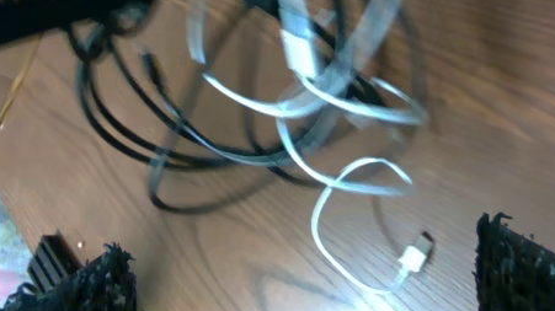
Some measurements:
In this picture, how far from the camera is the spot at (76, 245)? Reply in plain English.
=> The spot at (76, 245) is at a depth of 59 centimeters.
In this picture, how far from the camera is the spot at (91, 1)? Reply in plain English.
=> The spot at (91, 1) is at a depth of 14 centimeters.
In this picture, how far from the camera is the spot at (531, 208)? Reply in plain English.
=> The spot at (531, 208) is at a depth of 28 centimeters.
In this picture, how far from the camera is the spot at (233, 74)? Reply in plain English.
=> The spot at (233, 74) is at a depth of 47 centimeters.
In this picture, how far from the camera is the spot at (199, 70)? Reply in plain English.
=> The spot at (199, 70) is at a depth of 51 centimeters.
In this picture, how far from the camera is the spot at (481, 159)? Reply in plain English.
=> The spot at (481, 159) is at a depth of 30 centimeters.
